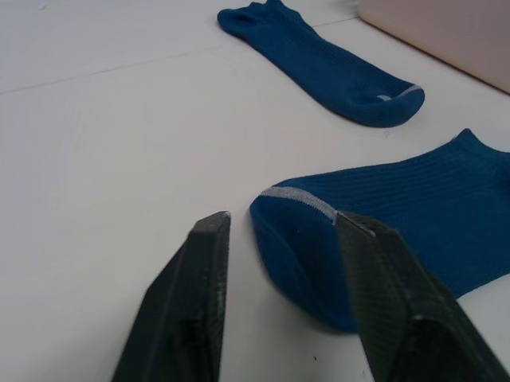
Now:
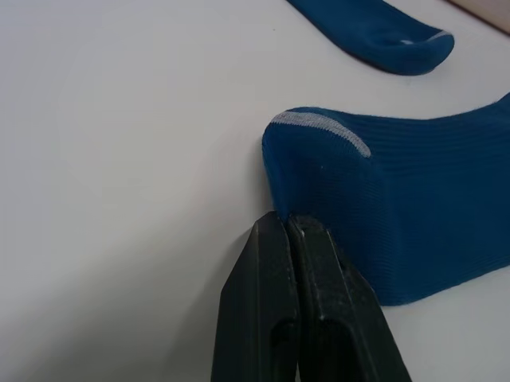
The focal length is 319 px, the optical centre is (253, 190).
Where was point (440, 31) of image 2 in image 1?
[411, 85]
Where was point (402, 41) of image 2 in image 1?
[379, 97]
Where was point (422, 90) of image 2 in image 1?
[399, 141]
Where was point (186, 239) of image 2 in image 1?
hidden
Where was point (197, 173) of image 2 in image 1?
hidden
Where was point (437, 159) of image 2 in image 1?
[411, 212]
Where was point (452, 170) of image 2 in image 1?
[425, 221]
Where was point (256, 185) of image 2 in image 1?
[252, 249]
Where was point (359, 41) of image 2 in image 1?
[340, 100]
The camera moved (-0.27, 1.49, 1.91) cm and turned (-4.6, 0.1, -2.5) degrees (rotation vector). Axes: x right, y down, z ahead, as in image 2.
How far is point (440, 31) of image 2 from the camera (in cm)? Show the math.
Match in image 1: (411, 85)
Lens distortion: small
With the camera's turn undone = (411, 85) rotated by (4.6, -0.1, 2.5) degrees = (420, 63)
Shift in y = 63 - 31 = 32 px
Pixels from centre = 63 - 190 = -127 px
Depth = (focal length * move down - pixels from centre * move ahead) / shift = (319 * 1.49 - (-127) * 1.91) / 32 = (475.31 - (-242.57)) / 32 = 717.88 / 32 = 22.4 cm
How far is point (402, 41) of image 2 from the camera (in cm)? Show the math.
Match in image 1: (379, 97)
Lens distortion: small
With the camera's turn undone = (379, 97) rotated by (4.6, -0.1, 2.5) degrees = (386, 74)
Shift in y = 74 - 41 = 33 px
Pixels from centre = 74 - 190 = -116 px
Depth = (focal length * move down - pixels from centre * move ahead) / shift = (319 * 1.49 - (-116) * 1.91) / 33 = (475.31 - (-221.56)) / 33 = 696.87 / 33 = 21.1 cm
